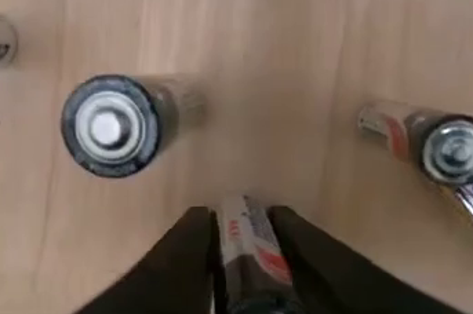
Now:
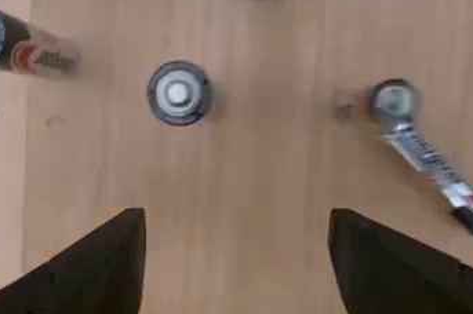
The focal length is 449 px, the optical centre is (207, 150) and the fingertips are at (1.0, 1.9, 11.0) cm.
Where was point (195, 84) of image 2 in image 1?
[134, 115]
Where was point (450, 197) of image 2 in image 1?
out of view
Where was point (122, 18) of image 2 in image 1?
out of view
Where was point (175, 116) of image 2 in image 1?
[106, 163]
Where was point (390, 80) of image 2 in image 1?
[450, 116]
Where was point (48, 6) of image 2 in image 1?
out of view
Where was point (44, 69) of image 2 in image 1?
out of view
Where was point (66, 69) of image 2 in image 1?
out of view
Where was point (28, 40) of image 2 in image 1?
out of view
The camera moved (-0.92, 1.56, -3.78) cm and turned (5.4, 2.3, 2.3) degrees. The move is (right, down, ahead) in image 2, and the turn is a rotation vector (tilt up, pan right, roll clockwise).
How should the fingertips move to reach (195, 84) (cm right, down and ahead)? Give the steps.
Same point in image 1: (134, 115)
Lens distortion: small
With the camera's turn undone = (134, 115) rotated by (-5.4, -2.3, -2.3) degrees = (115, 161)
Shift in x = 115 - 195 = -80 px
Pixels from centre = 115 - 207 = -92 px
Depth = (focal length * move right - pixels from centre * move ahead) / shift = (449 * (-0.92) - (-92) * (-3.78)) / (-80) = (-413.08 - 347.76) / (-80) = -760.84 / (-80) = 9.5 cm
Right of the camera = (x - centre x) * depth / focal length = (195 - 207) * 9.5 / 449 = -0.3 cm
Down from the camera = (y - centre y) * depth / focal length = (84 - 150) * 9.5 / 449 = -1.4 cm
Offset = (right, down, depth) - fingertips = (-0.3, -1.4, 9.5) - (1.0, 1.9, 11.0) = (-1.3, -3.3, -1.5) cm
Would closing now pinch that exact spot? no
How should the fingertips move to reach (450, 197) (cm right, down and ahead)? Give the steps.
Same point in image 1: out of view, so can't triangulate
Depth by eye ~ 13.5 cm
Right of the camera = (x - centre x) * depth / focal length = (450 - 207) * 13.5 / 449 = 7.3 cm
Down from the camera = (y - centre y) * depth / focal length = (197 - 150) * 13.5 / 449 = 1.4 cm
Offset = (right, down, depth) - fingertips = (7.3, 1.4, 13.5) - (1.0, 1.9, 11.0) = (6.3, -0.5, 2.5) cm
Would closing now pinch that exact spot? no
